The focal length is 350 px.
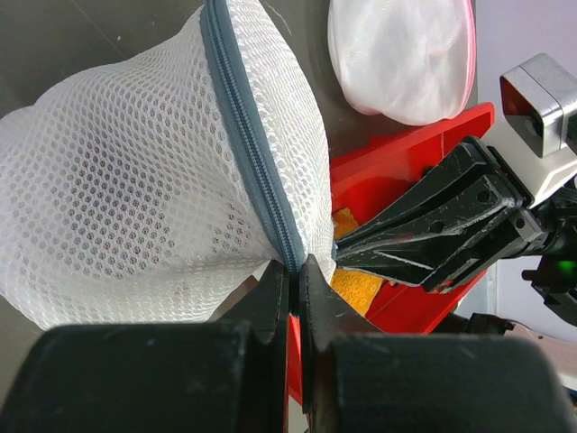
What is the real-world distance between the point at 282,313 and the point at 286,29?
1.117ft

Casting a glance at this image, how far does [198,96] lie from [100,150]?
0.06m

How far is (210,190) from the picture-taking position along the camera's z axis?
14.6cm

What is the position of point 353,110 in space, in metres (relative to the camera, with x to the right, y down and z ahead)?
(0.076, -0.133, 0.438)

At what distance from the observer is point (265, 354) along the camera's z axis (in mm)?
46

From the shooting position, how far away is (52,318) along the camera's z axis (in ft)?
0.50

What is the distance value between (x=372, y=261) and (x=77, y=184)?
19.1cm

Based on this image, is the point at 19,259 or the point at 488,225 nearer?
the point at 19,259

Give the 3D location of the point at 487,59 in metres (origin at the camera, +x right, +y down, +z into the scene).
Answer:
(0.372, -0.301, 0.668)

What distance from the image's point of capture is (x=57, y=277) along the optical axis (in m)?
0.15

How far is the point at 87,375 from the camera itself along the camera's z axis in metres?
0.03

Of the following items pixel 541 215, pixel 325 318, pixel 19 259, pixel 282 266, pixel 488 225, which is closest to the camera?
pixel 325 318

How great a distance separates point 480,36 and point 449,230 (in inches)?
24.31

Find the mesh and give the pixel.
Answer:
(135,189)

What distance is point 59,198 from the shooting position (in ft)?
0.52

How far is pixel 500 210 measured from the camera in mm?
206

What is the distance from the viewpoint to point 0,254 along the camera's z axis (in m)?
0.15

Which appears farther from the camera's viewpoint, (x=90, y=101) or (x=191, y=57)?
(x=90, y=101)

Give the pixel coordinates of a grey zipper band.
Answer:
[252,145]
